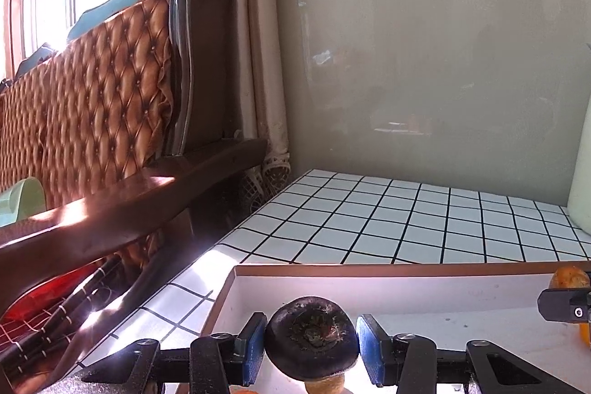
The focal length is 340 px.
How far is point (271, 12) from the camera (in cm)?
47.6
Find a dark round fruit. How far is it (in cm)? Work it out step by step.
Pixel: (312, 341)
Endpoints: (266, 352), (353, 325)
Size in the image = sqrt((353 - 266)^2 + (352 - 325)^2) = 91 px
Real size: about 3.8 cm
Depth = focal length * real size / size in the image = 340 * 3.8 / 91 = 14.2 cm
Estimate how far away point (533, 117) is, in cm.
41.9
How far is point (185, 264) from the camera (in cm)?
47.6
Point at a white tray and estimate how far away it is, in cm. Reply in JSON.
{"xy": [450, 304], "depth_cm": 24.6}
